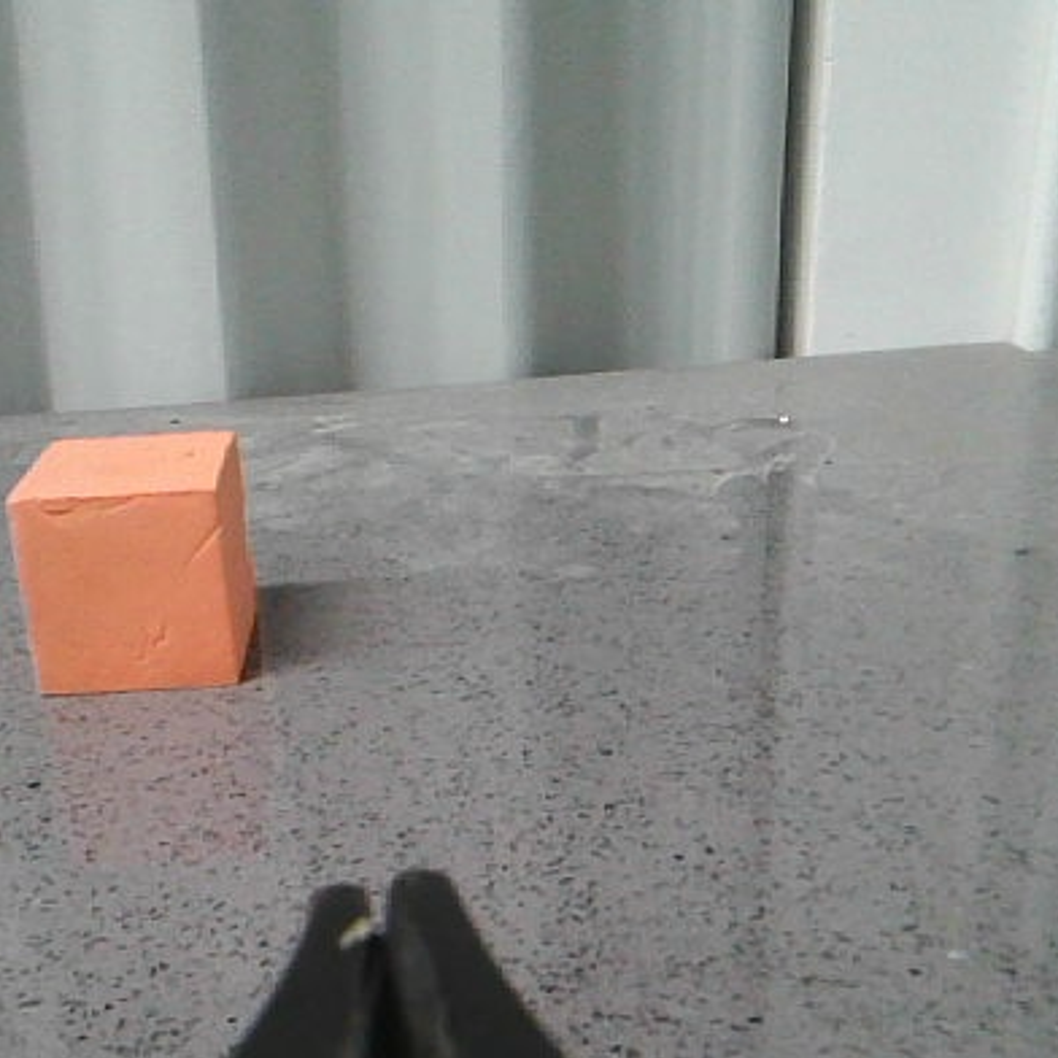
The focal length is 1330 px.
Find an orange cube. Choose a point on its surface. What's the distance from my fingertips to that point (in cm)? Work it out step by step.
Where the fingertips would meet: at (411, 981), depth ≈ 11.7 cm
Orange cube: at (125, 524), depth ≈ 37.7 cm
Ahead = object depth - fingertip depth = 37.7 - 11.7 = 26.0 cm
Right of the fingertips ≈ -7.4 cm
Down from the fingertips ≈ -5.8 cm
Distance = sqrt(ahead^2 + right^2 + down^2) = sqrt(26.0^2 + (-7.4)^2 + (-5.8)^2) = 27.6 cm
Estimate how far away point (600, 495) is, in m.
0.539
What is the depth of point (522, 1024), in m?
0.087
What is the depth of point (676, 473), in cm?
55.9
